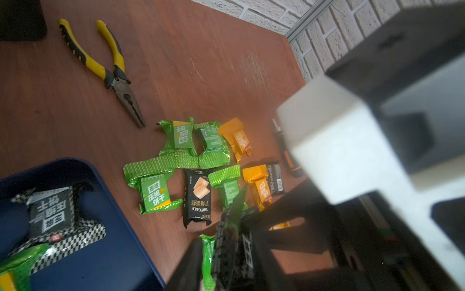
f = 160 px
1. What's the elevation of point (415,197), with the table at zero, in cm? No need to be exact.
25
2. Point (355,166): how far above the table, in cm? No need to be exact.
24
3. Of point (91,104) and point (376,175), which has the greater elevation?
point (376,175)
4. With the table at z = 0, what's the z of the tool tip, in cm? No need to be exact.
17
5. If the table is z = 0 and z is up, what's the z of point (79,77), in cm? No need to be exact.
0
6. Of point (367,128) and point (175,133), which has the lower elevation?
point (175,133)
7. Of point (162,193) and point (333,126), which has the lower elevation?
point (162,193)
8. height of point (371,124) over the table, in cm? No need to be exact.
25
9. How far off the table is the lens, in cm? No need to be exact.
26
